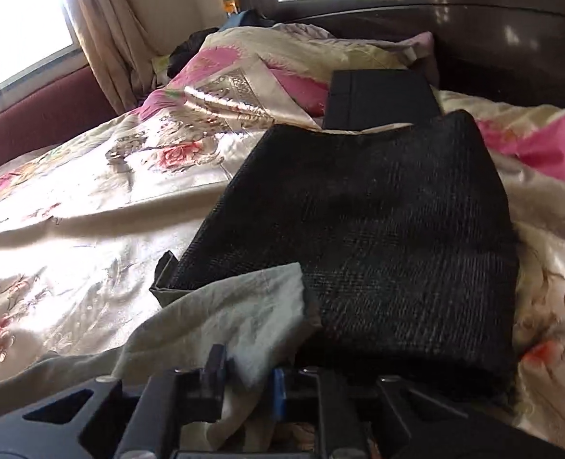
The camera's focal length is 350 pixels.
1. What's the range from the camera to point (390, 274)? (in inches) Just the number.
8
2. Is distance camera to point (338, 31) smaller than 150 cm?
yes
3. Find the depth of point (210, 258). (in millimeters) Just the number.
227
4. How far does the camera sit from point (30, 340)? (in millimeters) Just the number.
257
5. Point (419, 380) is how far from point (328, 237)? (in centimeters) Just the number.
11
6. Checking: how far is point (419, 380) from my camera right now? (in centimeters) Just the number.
15
